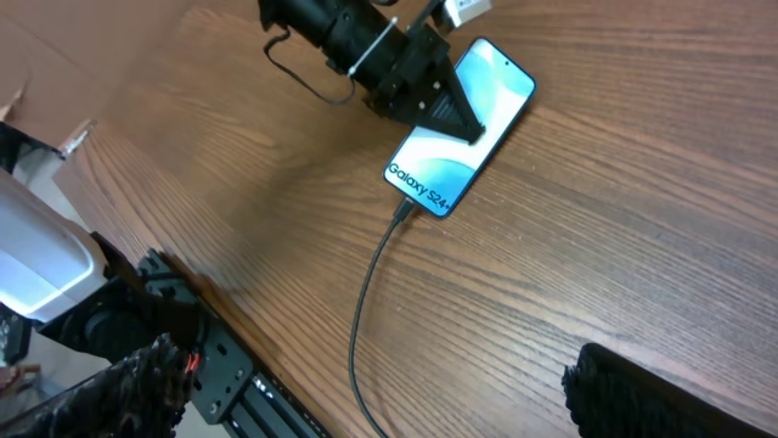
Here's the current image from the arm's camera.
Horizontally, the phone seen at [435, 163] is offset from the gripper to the right.
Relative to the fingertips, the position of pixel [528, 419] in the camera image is lower.
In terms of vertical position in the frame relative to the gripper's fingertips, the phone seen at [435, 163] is further up.
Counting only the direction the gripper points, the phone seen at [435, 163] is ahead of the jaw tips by 29 cm.
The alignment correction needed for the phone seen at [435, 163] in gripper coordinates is 4 cm right and 4 cm down.
